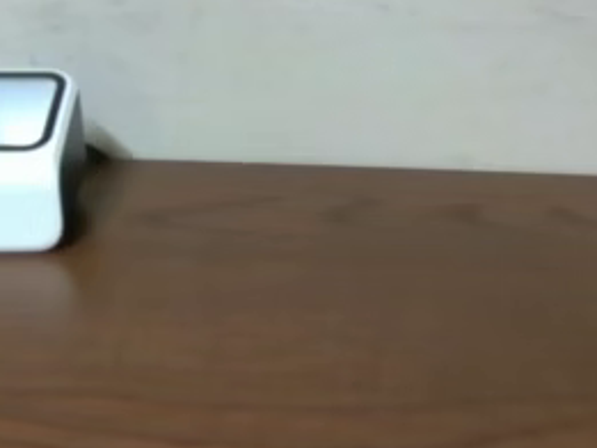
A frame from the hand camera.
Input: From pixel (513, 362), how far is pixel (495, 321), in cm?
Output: 3.8
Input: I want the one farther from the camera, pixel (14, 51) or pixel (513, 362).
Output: pixel (14, 51)
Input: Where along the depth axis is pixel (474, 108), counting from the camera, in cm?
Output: 59.5
